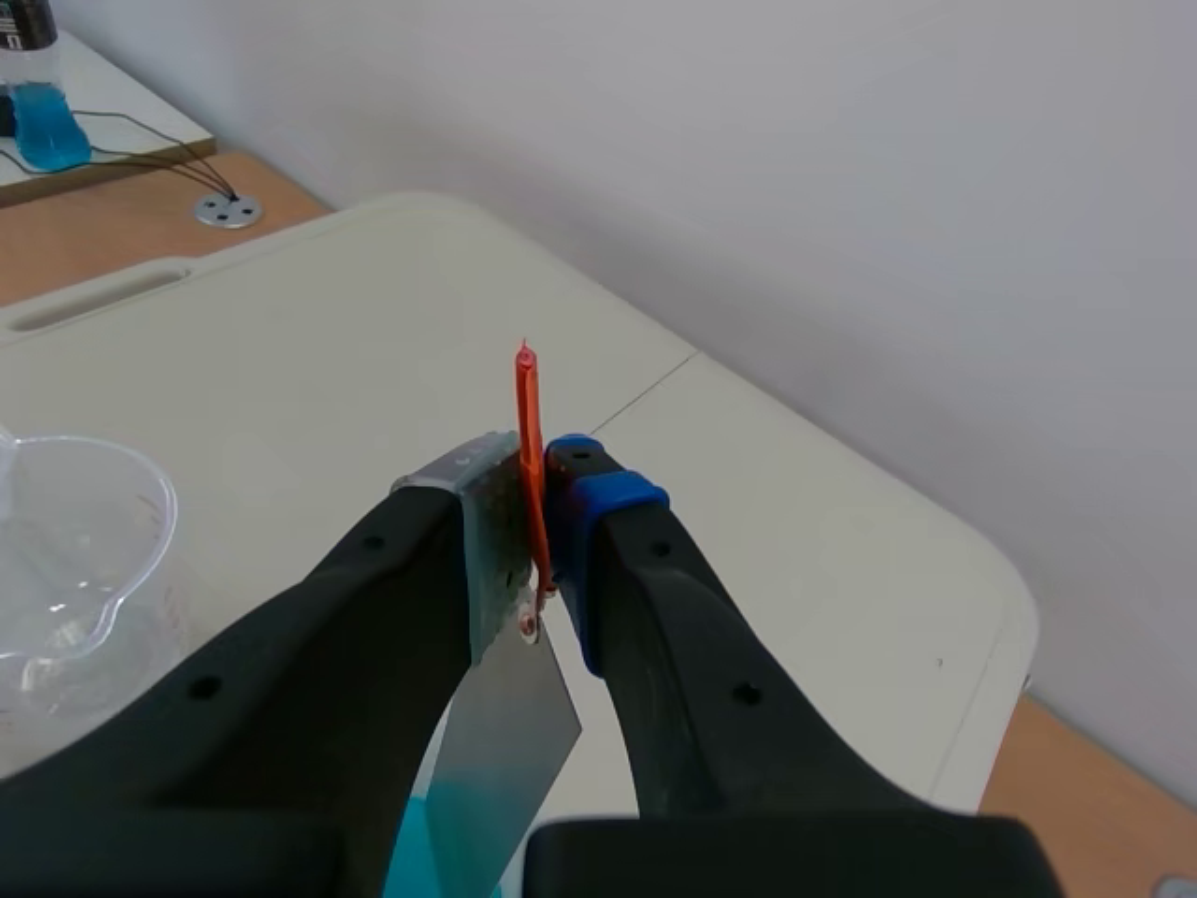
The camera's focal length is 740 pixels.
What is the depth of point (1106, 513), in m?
0.55
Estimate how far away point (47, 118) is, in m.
0.81
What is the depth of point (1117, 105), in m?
0.43
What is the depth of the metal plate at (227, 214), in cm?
82.0
